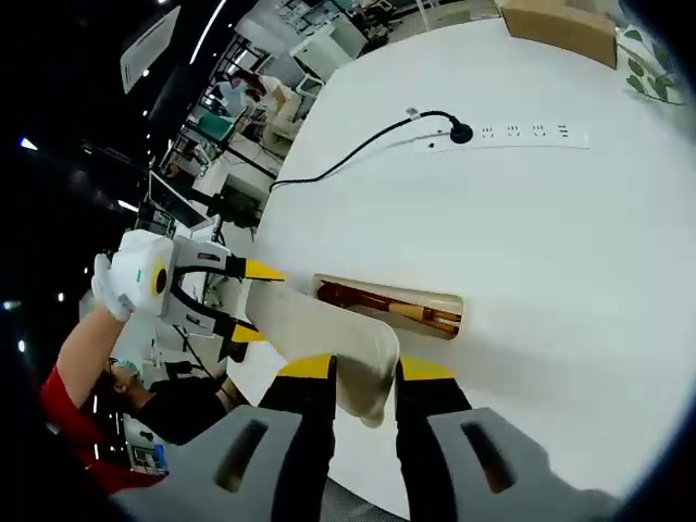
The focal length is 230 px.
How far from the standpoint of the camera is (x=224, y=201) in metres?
0.69

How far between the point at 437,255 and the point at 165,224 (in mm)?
4487

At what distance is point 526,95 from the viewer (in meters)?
0.24

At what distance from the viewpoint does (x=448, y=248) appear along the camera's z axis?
27.2 cm

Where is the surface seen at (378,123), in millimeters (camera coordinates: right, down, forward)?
(42, -280, 436)

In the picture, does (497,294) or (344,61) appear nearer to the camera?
(497,294)

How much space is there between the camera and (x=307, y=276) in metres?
0.42

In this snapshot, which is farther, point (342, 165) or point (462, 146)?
point (342, 165)

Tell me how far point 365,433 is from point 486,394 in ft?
0.57

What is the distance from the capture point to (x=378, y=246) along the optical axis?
0.34 m

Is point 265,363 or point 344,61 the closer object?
point 265,363

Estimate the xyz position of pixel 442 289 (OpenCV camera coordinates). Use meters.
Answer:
(0.099, 0.042, 0.261)

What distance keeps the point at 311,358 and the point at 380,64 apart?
2.607 feet

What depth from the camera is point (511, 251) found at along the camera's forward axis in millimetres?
220

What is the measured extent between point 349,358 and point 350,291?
0.677 feet

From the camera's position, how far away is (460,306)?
0.22 metres

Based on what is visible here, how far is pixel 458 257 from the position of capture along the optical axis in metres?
0.26
